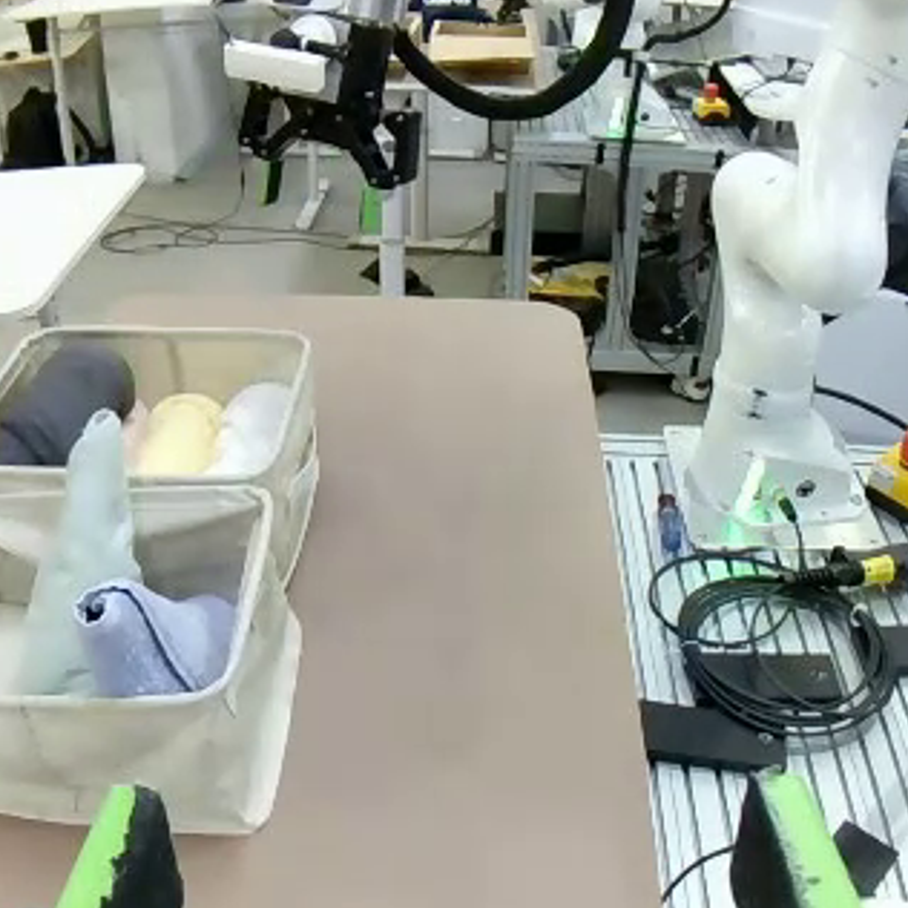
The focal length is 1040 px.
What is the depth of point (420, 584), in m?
0.872
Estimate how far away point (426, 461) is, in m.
1.009
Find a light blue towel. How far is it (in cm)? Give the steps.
Location: (150, 647)
Endpoints: (155, 593), (155, 693)
Apparent size = 693 - 593 = 100 px
Real size ~ 6.0 cm
Distance = focal length * real size / apparent size = 1040 * 6.0 / 100 = 62.4 cm
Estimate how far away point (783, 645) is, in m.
1.011
